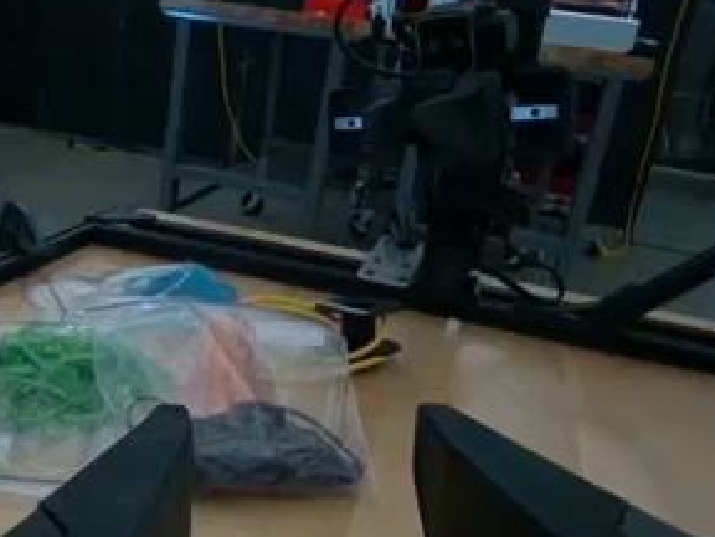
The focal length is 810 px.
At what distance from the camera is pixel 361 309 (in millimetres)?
639

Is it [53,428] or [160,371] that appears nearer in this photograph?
[53,428]

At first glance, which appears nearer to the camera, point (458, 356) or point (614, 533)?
point (614, 533)

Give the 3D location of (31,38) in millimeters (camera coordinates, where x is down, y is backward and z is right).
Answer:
(-1367, -4598, -1936)

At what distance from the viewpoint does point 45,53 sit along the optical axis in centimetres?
461.1

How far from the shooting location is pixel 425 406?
0.12 metres

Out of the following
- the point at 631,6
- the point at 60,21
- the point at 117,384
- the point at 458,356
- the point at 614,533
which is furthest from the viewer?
the point at 60,21

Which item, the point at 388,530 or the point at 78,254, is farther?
the point at 78,254

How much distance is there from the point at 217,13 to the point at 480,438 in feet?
9.54

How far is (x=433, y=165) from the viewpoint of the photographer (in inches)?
29.08

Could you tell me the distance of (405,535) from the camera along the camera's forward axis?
421 mm

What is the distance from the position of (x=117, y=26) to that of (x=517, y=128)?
14.393 ft

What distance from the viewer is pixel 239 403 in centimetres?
47.5

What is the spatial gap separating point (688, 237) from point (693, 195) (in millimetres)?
1070

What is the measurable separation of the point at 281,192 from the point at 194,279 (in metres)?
2.89

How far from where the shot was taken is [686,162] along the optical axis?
521.5 cm

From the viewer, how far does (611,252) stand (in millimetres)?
3956

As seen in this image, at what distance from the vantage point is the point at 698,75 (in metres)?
5.08

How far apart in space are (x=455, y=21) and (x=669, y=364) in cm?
36.3

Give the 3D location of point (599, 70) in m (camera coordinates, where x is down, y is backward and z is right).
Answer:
(-0.570, -2.480, 0.689)

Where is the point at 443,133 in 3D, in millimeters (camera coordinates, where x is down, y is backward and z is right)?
(-93, -572, 56)

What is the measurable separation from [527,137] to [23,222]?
45.8 cm

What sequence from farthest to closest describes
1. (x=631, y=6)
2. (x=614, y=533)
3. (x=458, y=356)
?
(x=631, y=6), (x=458, y=356), (x=614, y=533)
